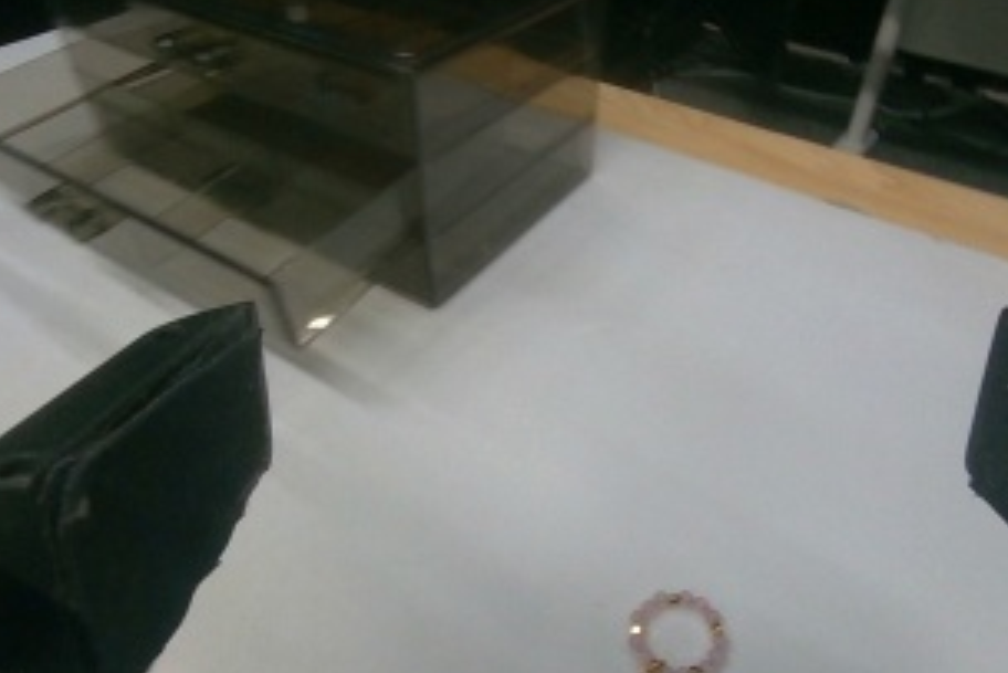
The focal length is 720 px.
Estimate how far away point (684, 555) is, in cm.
21.9
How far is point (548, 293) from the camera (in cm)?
31.4
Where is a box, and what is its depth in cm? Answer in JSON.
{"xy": [339, 77], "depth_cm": 25.9}
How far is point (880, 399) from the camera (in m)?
0.27
